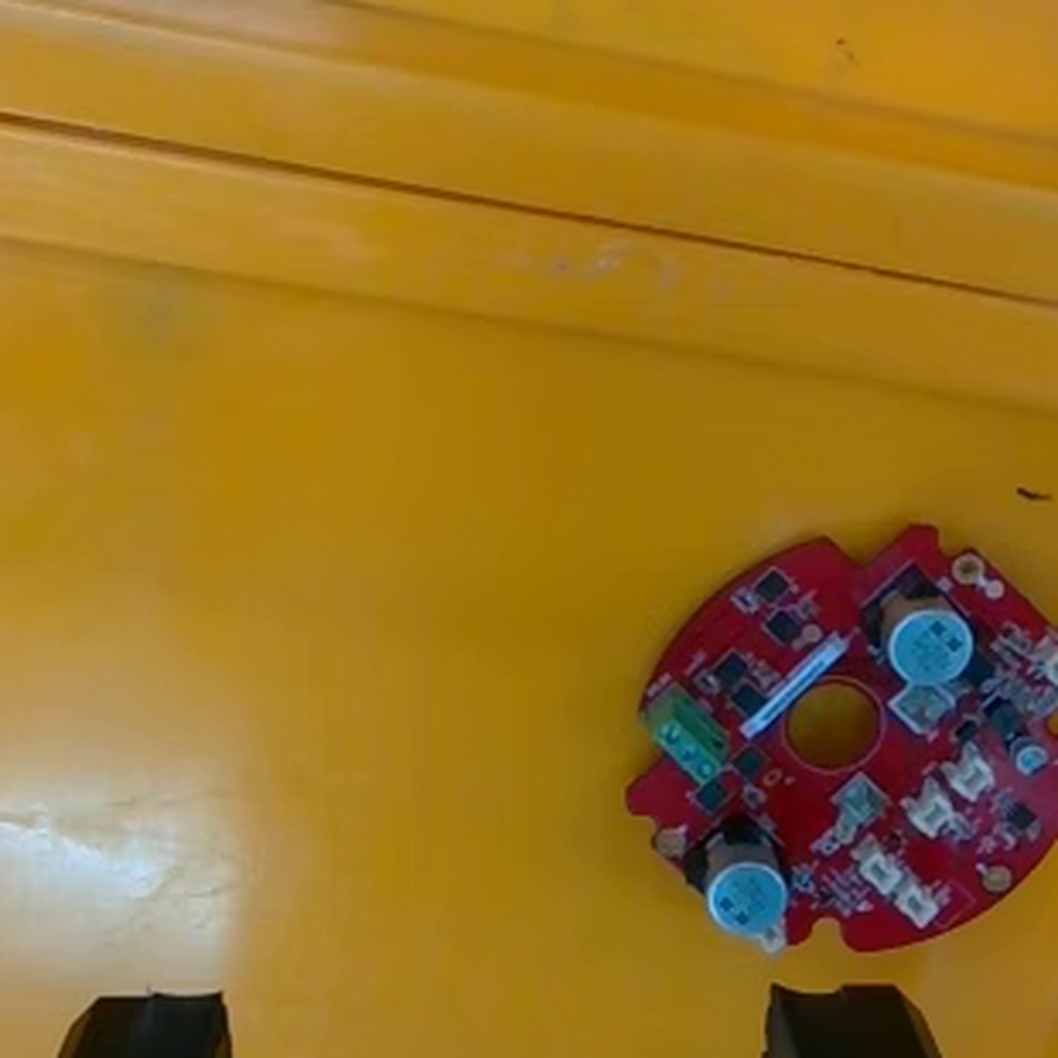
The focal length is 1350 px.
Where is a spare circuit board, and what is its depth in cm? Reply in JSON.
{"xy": [916, 776], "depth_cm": 27.6}
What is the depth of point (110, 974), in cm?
29.3
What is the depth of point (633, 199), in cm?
18.3
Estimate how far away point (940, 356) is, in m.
0.19
